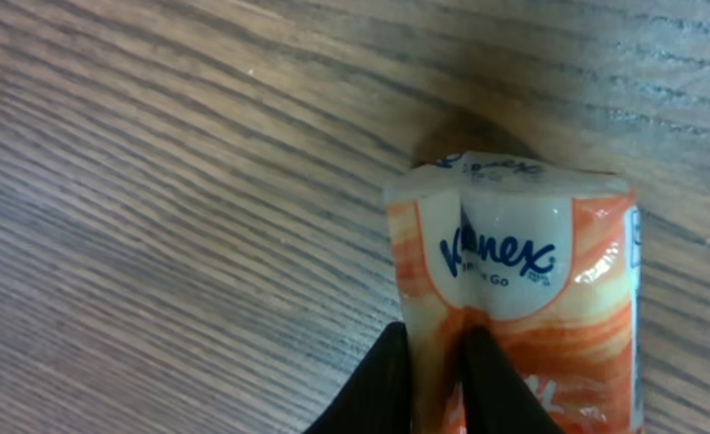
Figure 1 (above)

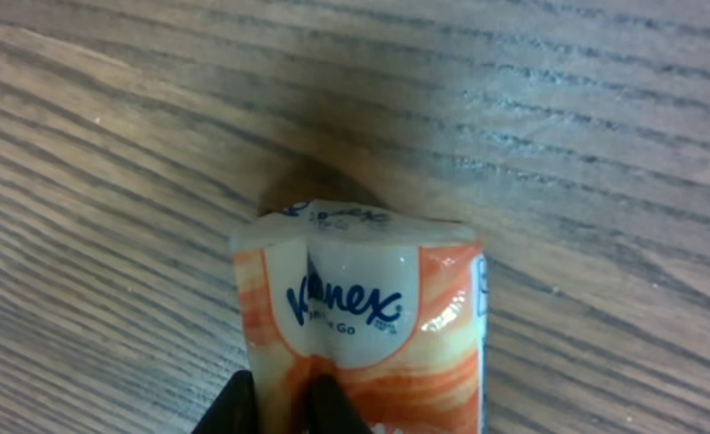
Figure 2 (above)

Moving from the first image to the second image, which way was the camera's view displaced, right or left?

right

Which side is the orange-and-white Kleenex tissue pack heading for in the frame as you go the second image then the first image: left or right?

right

